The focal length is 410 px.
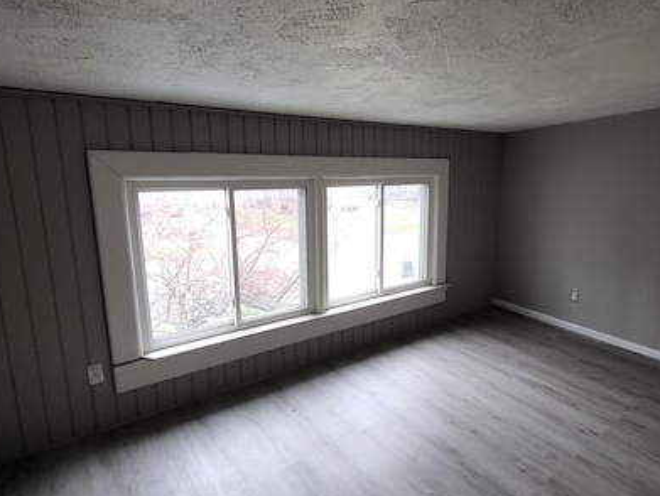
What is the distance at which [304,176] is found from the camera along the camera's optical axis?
3.18m

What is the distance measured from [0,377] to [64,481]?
65cm

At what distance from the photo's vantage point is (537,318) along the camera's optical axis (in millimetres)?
4044

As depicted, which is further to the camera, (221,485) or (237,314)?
(237,314)

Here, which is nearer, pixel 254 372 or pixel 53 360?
pixel 53 360

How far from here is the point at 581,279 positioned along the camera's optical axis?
356cm

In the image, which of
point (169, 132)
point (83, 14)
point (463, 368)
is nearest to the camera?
point (83, 14)

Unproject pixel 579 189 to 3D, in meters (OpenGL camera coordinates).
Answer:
(2.39, 0.55, -3.48)

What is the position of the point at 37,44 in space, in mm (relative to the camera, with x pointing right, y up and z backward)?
(-917, 670, -1528)

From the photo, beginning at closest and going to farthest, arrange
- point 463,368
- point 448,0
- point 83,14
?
point 448,0 < point 83,14 < point 463,368

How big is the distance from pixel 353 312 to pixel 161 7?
2.80 metres

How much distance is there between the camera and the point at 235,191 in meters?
3.02

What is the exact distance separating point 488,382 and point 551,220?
73.1 inches

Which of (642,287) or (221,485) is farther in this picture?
(642,287)

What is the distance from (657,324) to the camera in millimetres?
2987

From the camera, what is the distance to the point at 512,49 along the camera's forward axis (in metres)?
1.39

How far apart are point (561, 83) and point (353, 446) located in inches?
92.1

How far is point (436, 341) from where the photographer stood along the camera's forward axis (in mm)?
3763

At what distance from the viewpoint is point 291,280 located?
340 cm

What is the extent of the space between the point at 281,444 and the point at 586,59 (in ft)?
8.38

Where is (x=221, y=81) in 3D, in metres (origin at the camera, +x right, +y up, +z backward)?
(-0.47, 0.79, -2.03)

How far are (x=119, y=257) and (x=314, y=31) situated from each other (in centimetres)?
196

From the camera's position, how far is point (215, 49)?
151 centimetres
